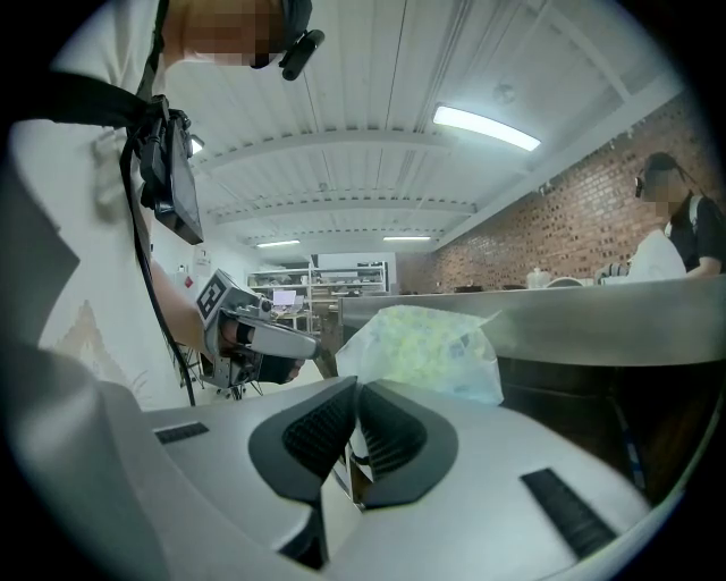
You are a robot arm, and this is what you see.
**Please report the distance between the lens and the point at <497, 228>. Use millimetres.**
2325 mm

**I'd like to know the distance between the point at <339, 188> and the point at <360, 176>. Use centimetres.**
44.3 cm

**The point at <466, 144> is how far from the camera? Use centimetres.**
141.8 cm

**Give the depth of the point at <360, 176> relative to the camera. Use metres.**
2.240 m

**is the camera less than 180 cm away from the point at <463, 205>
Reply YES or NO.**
NO

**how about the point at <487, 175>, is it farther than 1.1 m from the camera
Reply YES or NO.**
YES

